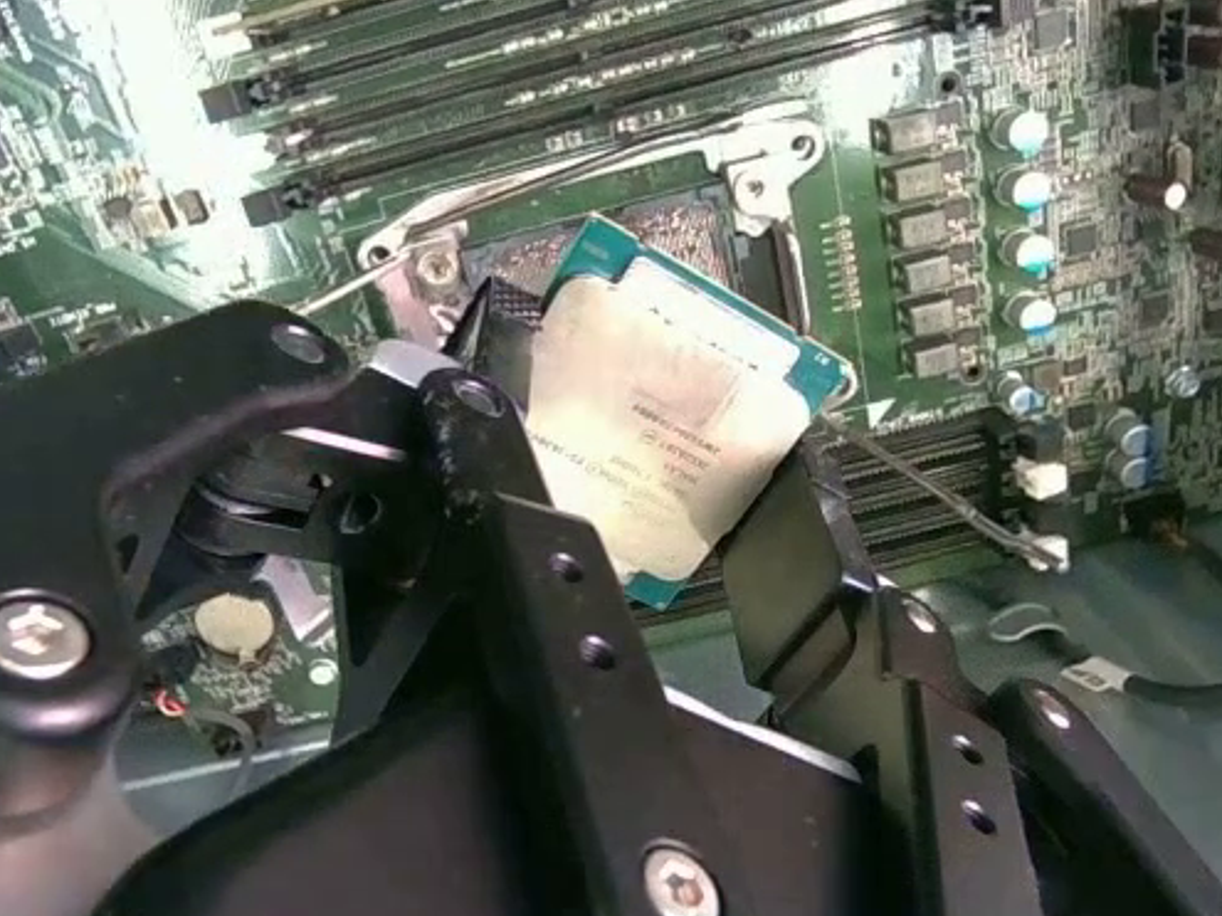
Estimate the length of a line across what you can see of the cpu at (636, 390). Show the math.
Physical span ≈ 4.4 cm
Edges: (540, 307), (756, 495)
Span in pixels = √((756 - 540)² + (495 - 307)²) = 286 px
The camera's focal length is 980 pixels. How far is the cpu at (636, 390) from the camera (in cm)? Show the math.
Distance from the camera = focal length × physical span / span in pixels = 980 × 4.4 / 286 = 15.1 cm
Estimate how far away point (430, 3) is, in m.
0.192
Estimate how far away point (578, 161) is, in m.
0.208
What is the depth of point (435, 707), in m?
0.078
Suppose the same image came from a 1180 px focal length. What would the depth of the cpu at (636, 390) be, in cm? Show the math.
Distance from the camera = focal length × physical span / span in pixels = 1180 × 4.4 / 286 = 18.2 cm
